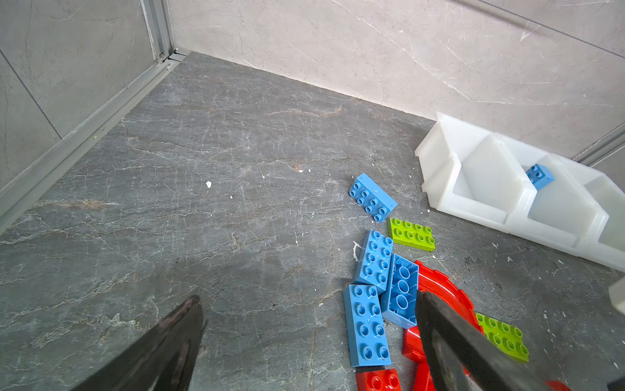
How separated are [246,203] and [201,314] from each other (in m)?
0.19

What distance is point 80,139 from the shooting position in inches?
12.99

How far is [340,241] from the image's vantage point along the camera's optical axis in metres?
0.28

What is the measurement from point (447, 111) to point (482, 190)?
28.1cm

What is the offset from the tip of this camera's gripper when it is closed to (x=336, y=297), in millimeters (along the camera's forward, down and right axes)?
(144, 62, 28)

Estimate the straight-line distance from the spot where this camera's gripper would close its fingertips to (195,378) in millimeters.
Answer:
152

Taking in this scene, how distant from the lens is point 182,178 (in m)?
0.28

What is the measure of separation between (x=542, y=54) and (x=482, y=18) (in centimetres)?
17.4

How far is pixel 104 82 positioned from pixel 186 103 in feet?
0.49

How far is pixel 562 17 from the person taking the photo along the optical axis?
43.3 centimetres

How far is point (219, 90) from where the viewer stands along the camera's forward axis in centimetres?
41.3

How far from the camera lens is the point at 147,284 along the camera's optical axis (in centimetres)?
20.3

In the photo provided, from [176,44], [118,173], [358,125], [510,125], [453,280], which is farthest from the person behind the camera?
[510,125]

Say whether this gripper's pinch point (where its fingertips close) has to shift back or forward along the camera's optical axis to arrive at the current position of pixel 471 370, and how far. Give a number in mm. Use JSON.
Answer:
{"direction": "back", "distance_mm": 28}

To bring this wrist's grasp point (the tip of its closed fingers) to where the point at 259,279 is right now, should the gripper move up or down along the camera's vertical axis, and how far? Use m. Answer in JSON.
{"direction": "down", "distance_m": 0.040}

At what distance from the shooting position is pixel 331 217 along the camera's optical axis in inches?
11.83

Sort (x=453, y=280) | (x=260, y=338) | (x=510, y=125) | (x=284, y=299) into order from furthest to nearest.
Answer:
(x=510, y=125)
(x=453, y=280)
(x=284, y=299)
(x=260, y=338)

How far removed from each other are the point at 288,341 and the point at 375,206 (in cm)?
18.7

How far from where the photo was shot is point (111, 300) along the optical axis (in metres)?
0.19

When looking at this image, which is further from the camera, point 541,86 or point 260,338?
point 541,86

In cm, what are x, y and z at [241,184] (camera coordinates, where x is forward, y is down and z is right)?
(29.5, -0.3, -9.5)

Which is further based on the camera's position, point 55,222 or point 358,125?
point 358,125

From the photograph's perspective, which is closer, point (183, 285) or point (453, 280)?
point (183, 285)

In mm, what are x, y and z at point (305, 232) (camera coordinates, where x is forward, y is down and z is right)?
(276, 54, -9)

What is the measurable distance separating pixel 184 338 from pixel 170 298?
15.1 centimetres

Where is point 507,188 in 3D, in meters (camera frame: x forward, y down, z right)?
(0.342, 0.002, 0.307)

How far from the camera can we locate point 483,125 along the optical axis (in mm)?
607
